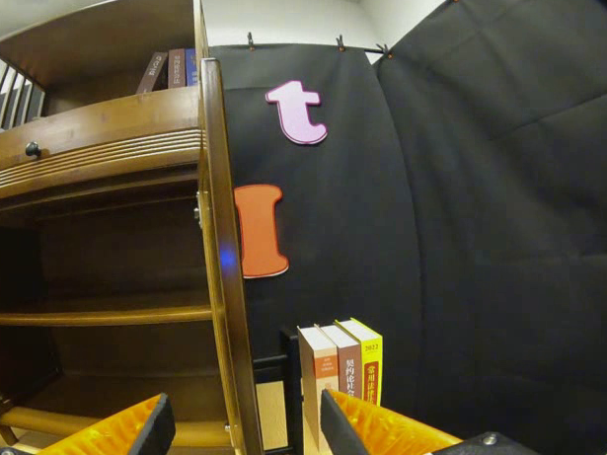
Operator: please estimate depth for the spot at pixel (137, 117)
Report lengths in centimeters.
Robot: 41.3 cm
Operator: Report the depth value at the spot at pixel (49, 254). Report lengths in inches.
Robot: 25.6 in
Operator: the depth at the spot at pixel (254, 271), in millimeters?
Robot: 968 mm
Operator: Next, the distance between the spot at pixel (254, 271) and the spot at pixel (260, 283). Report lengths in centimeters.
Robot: 4.8 cm
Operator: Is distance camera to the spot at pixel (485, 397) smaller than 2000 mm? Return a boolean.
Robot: true
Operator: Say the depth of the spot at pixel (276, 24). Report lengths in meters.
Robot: 1.400 m
